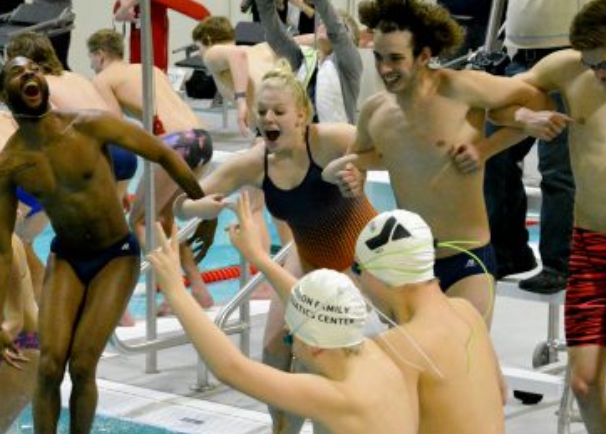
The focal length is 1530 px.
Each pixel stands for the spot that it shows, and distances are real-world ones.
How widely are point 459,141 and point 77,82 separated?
3147 mm

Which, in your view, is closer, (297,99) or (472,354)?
(472,354)

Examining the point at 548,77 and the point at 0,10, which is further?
the point at 0,10

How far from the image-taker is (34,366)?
6143 millimetres

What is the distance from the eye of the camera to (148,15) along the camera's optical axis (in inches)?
248

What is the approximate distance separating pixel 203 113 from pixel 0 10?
8.93 ft

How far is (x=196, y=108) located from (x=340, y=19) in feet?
31.5

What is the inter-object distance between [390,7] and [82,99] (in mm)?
2996

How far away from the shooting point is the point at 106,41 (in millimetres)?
9497

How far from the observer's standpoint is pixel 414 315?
401 cm

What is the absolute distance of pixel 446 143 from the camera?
5751 mm

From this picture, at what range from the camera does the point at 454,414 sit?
3.90 metres

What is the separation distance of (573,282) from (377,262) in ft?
6.08

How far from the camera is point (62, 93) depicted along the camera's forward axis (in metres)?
8.04

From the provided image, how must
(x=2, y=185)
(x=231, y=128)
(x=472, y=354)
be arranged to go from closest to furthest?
(x=472, y=354), (x=2, y=185), (x=231, y=128)

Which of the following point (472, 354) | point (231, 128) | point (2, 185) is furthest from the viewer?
point (231, 128)

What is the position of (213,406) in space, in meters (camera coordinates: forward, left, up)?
(7.44, 0.44, -0.92)

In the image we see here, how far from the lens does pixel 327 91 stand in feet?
32.4

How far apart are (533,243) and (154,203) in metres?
4.73

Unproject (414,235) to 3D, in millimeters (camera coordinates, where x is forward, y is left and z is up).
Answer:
(3987, -288, -48)

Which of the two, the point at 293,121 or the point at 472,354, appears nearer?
the point at 472,354

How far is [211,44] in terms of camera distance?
10.4 metres

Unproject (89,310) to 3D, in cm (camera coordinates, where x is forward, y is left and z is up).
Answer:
(560, 78, -34)
